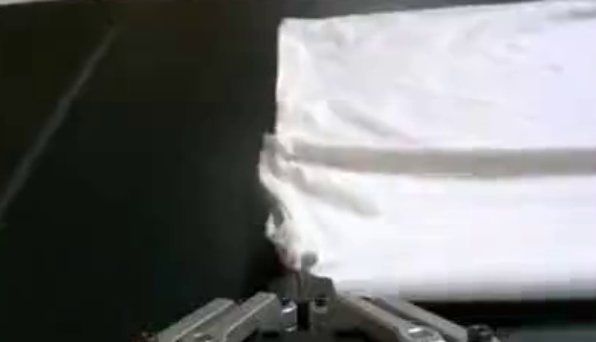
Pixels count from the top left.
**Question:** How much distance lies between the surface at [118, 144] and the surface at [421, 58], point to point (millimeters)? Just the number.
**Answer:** 249

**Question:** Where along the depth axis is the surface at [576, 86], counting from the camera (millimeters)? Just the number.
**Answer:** 361

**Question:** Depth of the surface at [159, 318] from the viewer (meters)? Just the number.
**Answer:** 0.252

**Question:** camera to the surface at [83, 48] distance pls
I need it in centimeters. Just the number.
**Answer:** 51.6

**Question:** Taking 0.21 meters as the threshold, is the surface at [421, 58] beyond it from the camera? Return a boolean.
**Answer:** true

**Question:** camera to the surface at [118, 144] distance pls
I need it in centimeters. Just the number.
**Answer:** 37.6

